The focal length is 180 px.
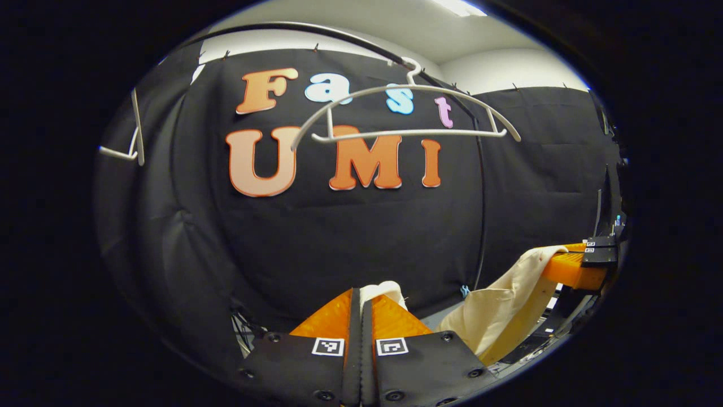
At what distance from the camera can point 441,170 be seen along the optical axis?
2.975 feet

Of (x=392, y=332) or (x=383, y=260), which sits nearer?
(x=392, y=332)

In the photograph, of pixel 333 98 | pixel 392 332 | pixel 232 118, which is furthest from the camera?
pixel 333 98

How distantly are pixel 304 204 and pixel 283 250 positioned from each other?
232 mm

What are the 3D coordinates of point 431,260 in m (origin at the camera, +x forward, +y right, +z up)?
(0.929, 0.401, -0.354)

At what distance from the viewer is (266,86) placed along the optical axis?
0.566 meters

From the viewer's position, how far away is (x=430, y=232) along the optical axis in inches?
35.58

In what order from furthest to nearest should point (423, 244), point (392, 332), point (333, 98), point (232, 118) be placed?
1. point (423, 244)
2. point (333, 98)
3. point (232, 118)
4. point (392, 332)

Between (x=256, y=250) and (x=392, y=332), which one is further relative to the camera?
(x=256, y=250)

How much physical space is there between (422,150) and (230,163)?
0.896m

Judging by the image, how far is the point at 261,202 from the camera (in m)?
0.619

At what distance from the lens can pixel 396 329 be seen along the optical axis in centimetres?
7.3

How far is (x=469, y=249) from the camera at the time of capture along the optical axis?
105.2 centimetres

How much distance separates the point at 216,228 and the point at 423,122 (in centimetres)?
116.8

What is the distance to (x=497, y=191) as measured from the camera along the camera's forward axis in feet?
3.400

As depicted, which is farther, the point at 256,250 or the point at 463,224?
the point at 463,224

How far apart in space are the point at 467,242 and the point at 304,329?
1.240 m

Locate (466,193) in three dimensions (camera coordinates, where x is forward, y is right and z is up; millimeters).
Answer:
(1003, 668, 85)

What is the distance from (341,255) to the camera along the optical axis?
73.9cm

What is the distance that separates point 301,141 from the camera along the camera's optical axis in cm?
65.3

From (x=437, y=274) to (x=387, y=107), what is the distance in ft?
3.625

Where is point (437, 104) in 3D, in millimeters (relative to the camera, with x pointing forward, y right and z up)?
(880, 470, 703)

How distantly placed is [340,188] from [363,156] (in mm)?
185
